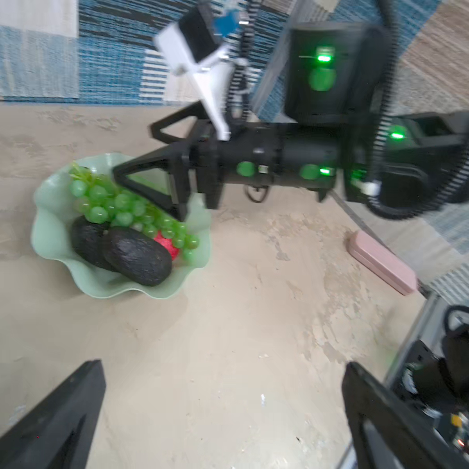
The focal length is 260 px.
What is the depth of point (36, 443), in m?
0.068
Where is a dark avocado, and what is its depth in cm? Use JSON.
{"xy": [135, 253], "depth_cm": 29.9}
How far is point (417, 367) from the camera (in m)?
0.417
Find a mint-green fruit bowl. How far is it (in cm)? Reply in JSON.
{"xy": [99, 282], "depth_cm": 31.0}
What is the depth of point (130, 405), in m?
0.278
